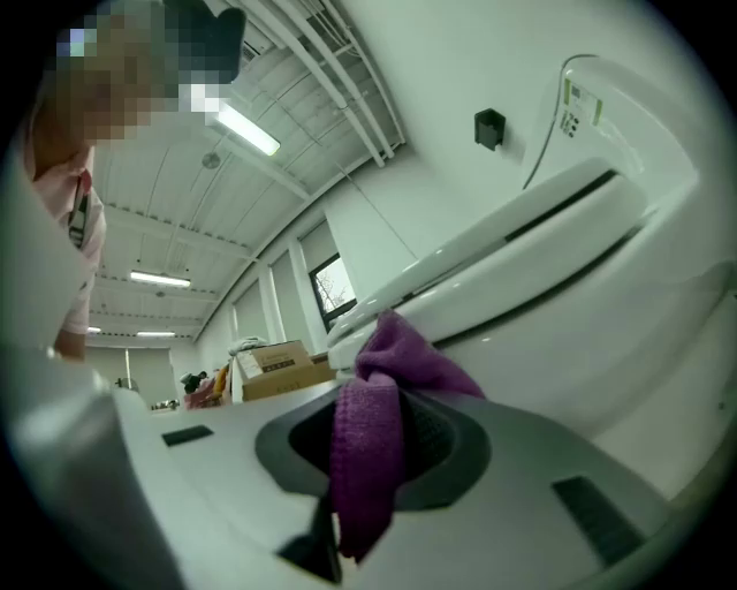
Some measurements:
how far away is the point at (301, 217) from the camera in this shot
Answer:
Its depth is about 8.8 feet.
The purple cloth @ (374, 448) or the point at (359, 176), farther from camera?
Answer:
The point at (359, 176) is farther.
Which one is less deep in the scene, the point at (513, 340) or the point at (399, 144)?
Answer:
The point at (513, 340) is closer.
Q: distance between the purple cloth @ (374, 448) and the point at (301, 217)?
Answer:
Approximately 10.4 feet.
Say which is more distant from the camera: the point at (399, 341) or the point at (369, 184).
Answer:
The farther one is the point at (369, 184).
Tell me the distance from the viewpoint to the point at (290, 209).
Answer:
Roughly 8.4 feet from the viewpoint.
